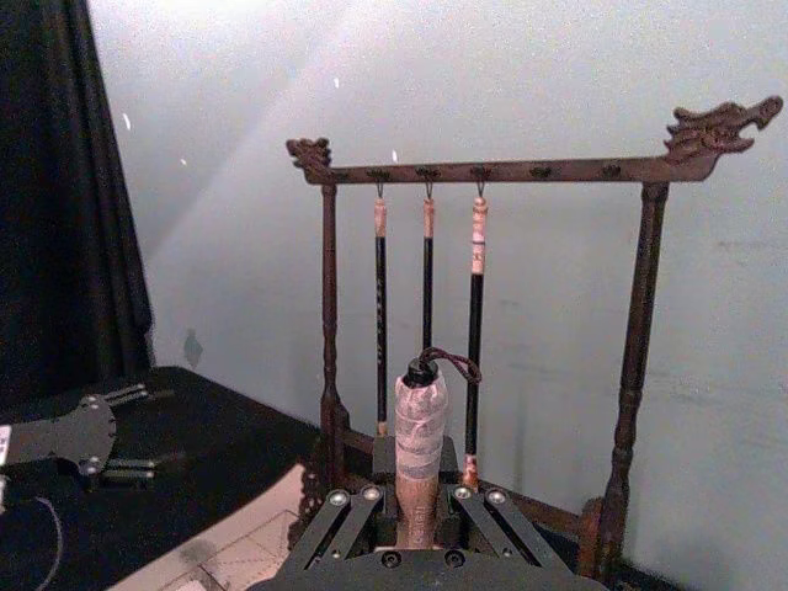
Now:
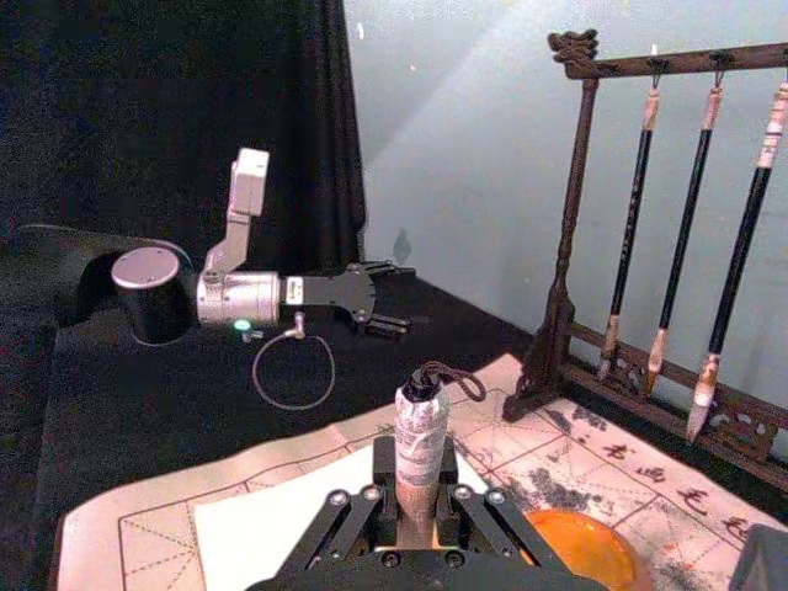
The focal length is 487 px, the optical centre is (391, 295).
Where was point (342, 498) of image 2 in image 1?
on the gripper
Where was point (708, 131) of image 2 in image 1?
[430, 239]
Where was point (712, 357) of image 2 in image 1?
[469, 459]
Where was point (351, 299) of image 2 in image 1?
[79, 446]
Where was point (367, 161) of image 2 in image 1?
[147, 258]
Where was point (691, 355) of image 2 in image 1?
hidden
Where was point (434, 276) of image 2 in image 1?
[228, 377]
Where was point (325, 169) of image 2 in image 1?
[96, 268]
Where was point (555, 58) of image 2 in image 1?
[295, 164]
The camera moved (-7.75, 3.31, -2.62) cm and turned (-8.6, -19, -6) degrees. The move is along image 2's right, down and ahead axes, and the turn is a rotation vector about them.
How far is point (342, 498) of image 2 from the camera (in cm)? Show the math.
Same point in image 1: it moves with the camera, so can't triangulate
Depth ≈ 13.2 cm
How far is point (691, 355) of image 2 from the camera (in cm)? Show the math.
Same point in image 1: hidden, so can't triangulate
Depth ≈ 51.4 cm
